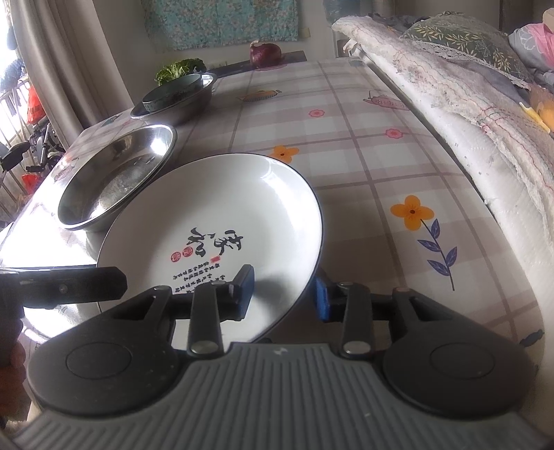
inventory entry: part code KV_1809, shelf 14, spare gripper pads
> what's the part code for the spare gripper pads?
KV_1809
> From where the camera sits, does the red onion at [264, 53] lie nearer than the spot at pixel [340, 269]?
Nope.
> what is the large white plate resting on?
the white plate is on the tile-patterned tabletop with flower designs.
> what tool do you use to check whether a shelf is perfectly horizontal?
a spirit level
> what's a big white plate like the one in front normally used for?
serving or eating food
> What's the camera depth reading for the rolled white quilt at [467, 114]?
About 21 cm.
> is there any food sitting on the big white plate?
no, it's empty
